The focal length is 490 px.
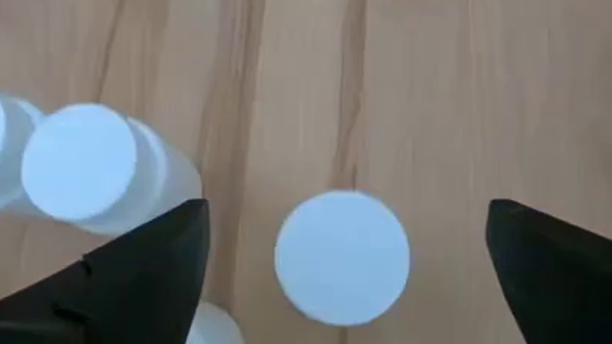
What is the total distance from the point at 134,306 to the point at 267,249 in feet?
0.43

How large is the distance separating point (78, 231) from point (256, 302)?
81mm

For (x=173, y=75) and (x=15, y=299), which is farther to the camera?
(x=173, y=75)

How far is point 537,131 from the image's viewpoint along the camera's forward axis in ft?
0.67

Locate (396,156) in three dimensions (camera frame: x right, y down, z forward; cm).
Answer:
(3.8, -0.7, 20.6)

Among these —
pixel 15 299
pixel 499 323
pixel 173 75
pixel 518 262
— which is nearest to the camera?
pixel 15 299

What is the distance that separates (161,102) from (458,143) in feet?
0.43

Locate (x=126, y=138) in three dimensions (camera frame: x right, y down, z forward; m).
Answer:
(-0.052, -0.010, 0.140)

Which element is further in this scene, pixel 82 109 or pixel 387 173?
pixel 387 173

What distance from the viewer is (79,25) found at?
22.5 centimetres

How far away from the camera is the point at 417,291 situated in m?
0.20

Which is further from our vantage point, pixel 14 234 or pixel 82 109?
pixel 14 234

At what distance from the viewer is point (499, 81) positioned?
0.21 metres

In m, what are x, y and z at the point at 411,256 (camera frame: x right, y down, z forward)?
(0.042, 0.033, 0.199)

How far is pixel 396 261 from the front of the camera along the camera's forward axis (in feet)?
0.41

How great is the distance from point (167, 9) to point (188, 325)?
17.2 centimetres

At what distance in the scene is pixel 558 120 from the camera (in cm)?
20.5

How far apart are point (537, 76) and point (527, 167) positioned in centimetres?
4.1

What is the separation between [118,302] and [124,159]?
80 mm

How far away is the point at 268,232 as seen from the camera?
0.20 m

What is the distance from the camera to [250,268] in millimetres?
201

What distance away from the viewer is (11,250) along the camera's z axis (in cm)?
20.7

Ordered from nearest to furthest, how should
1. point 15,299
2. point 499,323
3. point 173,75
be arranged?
point 15,299 < point 499,323 < point 173,75
